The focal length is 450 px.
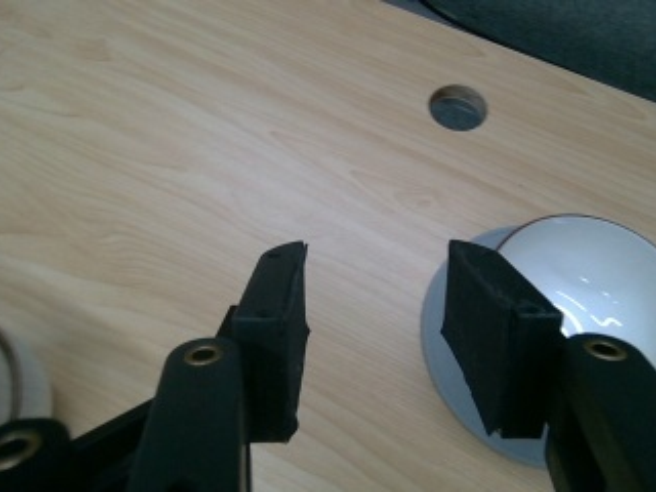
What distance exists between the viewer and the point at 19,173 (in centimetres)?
36.0

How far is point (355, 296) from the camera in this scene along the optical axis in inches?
12.22

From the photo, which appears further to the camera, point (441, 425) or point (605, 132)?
point (605, 132)

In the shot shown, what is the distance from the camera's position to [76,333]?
12.05 inches

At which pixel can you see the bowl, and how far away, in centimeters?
(613,298), 22.9 centimeters

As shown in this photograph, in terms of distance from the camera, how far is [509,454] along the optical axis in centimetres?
26.4

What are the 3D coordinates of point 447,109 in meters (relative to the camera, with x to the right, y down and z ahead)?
(0.103, -0.117, 0.377)

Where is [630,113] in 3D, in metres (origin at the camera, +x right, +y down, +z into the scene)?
(0.254, -0.111, 0.365)

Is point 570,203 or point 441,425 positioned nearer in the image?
point 441,425

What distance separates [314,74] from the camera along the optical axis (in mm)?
391

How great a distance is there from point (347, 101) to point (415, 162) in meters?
0.082

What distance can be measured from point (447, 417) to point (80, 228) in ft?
0.962

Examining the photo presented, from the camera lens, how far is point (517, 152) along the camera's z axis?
1.158 ft

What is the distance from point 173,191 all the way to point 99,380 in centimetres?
14.4

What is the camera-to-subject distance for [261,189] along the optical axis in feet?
1.137

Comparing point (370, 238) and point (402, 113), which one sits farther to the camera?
point (402, 113)

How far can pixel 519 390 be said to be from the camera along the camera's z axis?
0.072 metres

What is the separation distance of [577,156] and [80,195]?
1.287ft
